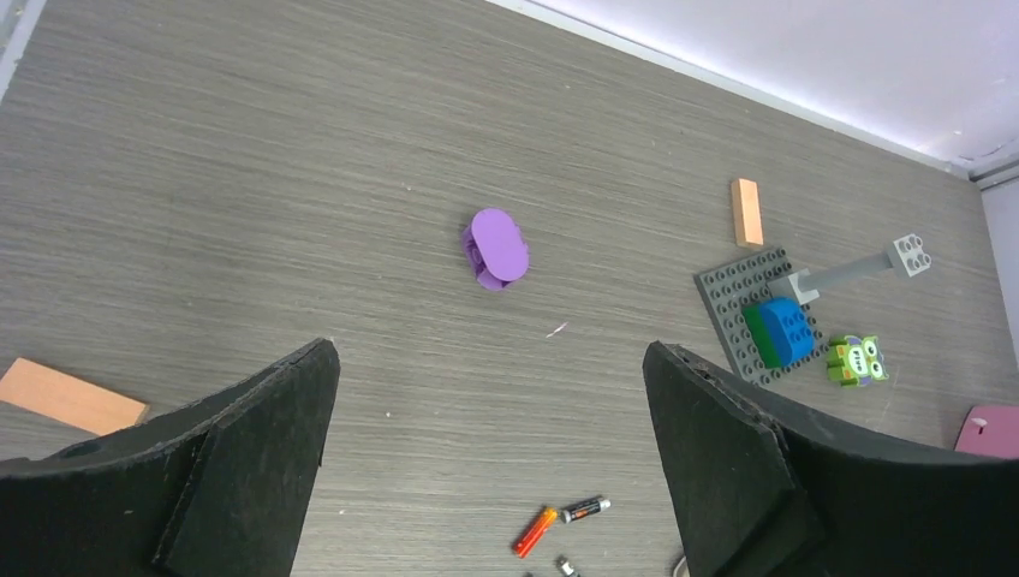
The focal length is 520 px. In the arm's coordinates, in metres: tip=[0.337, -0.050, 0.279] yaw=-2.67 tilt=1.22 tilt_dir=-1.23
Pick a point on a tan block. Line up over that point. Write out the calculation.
Tan block: at (40, 390)
Going straight down, the gripper lands at: (378, 421)
Error right in the picture ≈ -0.203 m
Error up in the picture ≈ 0.011 m
Picture right, in the arm's axes = (cos(yaw), sin(yaw)) = (cos(-2.67), sin(-2.67)) = (-0.891, -0.454)
Picture up, in the arm's axes = (-sin(yaw), cos(yaw)) = (0.454, -0.891)
Move = error right × picture right + error up × picture up = -0.203 × (-0.891, -0.454) + 0.011 × (0.454, -0.891) = (0.186, 0.082) m
New position = tip + move = (0.337, -0.050) + (0.186, 0.082) = (0.523, 0.032) m
Length of the move = √(0.186² + 0.082²) = 0.203 m
Lined up before moving (within 0.02 m)? 0.203 ≥ 0.02, so no
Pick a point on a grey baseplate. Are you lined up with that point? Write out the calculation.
Grey baseplate: at (733, 283)
Going straight down, the gripper lands at: (378, 421)
Error right in the picture ≈ 0.344 m
Error up in the picture ≈ 0.147 m
Picture right, in the arm's axes = (cos(yaw), sin(yaw)) = (cos(-2.67), sin(-2.67)) = (-0.891, -0.454)
Picture up, in the arm's axes = (-sin(yaw), cos(yaw)) = (0.454, -0.891)
Move = error right × picture right + error up × picture up = 0.344 × (-0.891, -0.454) + 0.147 × (0.454, -0.891) = (-0.240, -0.287) m
New position = tip + move = (0.337, -0.050) + (-0.240, -0.287) = (0.097, -0.337) m
Length of the move = √((-0.240)² + (-0.287)²) = 0.374 m
Lined up (within 0.02 m)? 0.374 ≥ 0.02, so no
